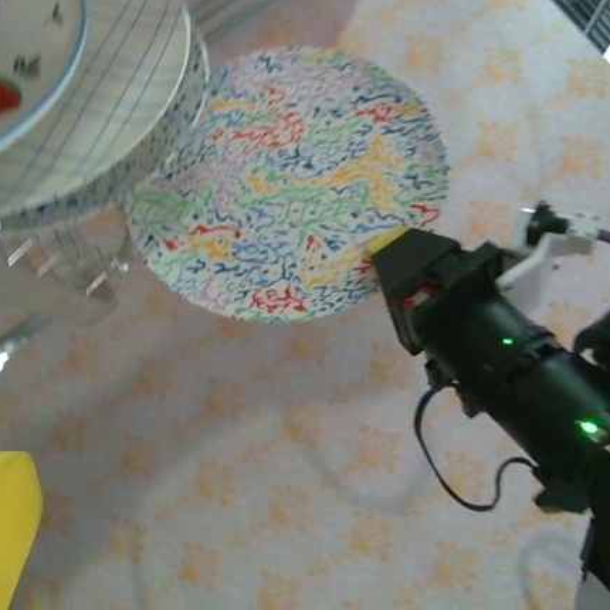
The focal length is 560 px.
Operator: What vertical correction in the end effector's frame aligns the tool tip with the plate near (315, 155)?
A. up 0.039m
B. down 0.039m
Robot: B
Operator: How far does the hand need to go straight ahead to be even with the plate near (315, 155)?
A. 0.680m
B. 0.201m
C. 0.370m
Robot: C
